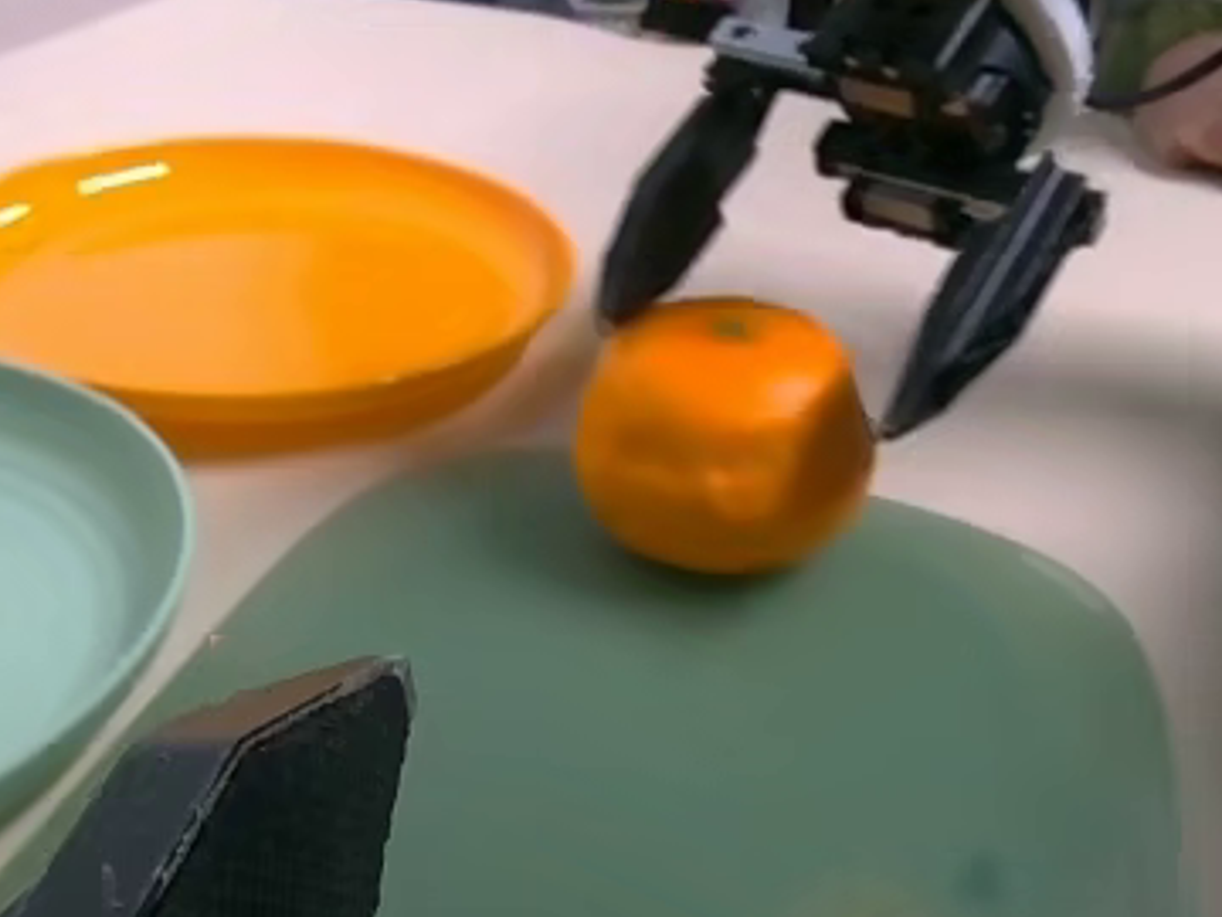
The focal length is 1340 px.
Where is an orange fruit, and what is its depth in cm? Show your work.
Location: (721, 443)
Edges: (575, 436), (870, 436)
Apparent size = 870 - 575 = 295 px
Actual size ~ 6.8 cm
Depth = focal length * actual size / apparent size = 1340 * 6.8 / 295 = 30.9 cm
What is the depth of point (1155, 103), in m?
0.655
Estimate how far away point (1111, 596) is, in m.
0.338
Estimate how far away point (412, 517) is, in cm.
33.2
